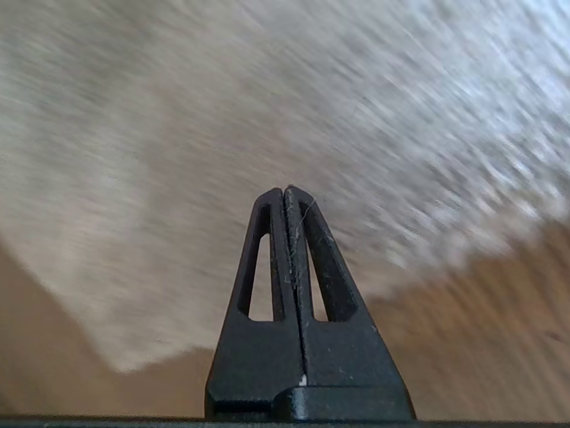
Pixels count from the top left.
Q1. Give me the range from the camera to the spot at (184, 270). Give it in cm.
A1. 19.1 centimetres.

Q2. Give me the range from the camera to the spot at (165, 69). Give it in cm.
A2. 13.8 centimetres.

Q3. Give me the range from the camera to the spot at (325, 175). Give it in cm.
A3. 13.2 centimetres.

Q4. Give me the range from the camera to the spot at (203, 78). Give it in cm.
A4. 13.3 centimetres.

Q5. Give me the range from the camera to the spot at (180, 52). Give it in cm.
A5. 13.2 centimetres.

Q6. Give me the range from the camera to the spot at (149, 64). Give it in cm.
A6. 14.0 centimetres.

